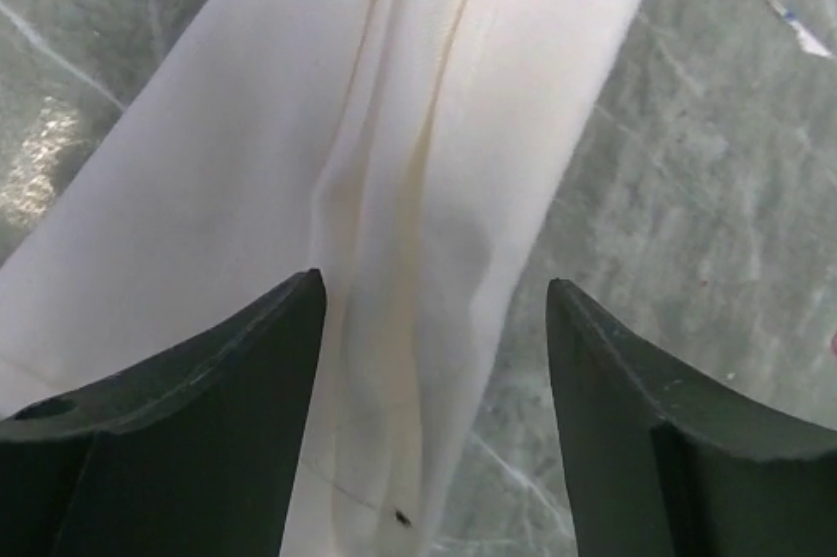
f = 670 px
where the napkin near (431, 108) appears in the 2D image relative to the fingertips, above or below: Above.
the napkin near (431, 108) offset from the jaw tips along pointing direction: 4.7 centimeters.
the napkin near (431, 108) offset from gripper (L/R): Left by 0.2 centimeters.
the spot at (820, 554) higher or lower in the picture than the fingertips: Lower.
